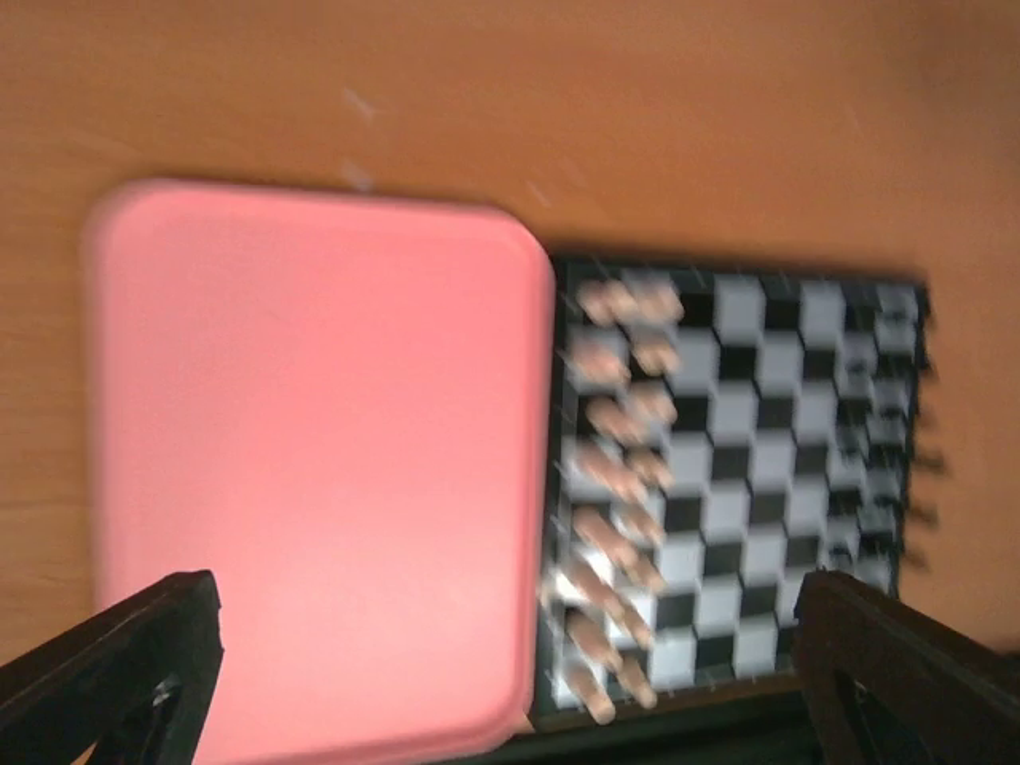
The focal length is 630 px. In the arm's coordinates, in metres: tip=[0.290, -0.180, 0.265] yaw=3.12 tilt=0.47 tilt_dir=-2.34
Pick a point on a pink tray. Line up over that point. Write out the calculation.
Pink tray: at (321, 365)
Where the gripper would land: (355, 409)
Gap right in the picture ≈ -0.017 m
Gap up in the picture ≈ 0.024 m
Picture right, in the arm's axes = (cos(yaw), sin(yaw)) = (cos(3.12), sin(3.12)) = (-1.000, 0.022)
Picture up, in the arm's axes = (-sin(yaw), cos(yaw)) = (-0.022, -1.000)
Move = gap right * picture right + gap up * picture up = -0.017 * (-1.000, 0.022) + 0.024 * (-0.022, -1.000) = (0.016, -0.024) m
New position = tip + move = (0.290, -0.180) + (0.016, -0.024) = (0.306, -0.204) m
Length of the move = sqrt(0.016^2 + (-0.024)^2) = 0.029 m
Already lined up (within 0.02 m)? 0.029 >= 0.02, so no
